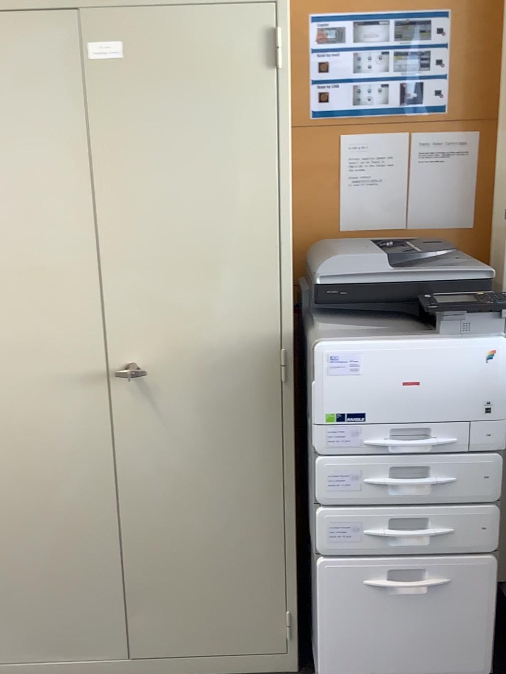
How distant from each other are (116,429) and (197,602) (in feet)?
1.89

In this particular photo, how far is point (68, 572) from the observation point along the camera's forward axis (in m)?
2.24

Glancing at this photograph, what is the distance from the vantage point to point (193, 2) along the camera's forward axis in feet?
6.12

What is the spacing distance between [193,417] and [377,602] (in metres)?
0.71

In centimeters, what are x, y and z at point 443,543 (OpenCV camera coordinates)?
(51, 55, 210)

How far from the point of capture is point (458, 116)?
2.43 m

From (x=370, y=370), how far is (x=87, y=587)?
1.05m

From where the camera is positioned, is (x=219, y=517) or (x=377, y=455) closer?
(x=377, y=455)

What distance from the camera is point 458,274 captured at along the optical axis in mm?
2054

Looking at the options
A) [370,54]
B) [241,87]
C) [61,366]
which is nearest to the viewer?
[241,87]

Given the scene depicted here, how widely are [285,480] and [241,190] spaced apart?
96cm

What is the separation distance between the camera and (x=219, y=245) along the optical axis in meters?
2.01

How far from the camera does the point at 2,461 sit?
2147 millimetres

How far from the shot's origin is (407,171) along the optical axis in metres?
2.47

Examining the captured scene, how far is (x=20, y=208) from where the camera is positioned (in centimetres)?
197

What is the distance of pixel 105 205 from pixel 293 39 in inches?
33.4

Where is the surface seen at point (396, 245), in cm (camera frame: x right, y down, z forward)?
(41, -26, 226)

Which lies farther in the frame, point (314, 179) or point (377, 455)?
point (314, 179)

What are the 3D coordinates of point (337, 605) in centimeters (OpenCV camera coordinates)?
(23, 73, 212)

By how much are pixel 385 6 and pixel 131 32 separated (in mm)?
869

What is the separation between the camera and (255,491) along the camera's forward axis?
2.17 metres

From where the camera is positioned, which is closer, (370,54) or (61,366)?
(61,366)

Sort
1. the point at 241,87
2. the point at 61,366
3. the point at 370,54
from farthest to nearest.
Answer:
the point at 370,54
the point at 61,366
the point at 241,87
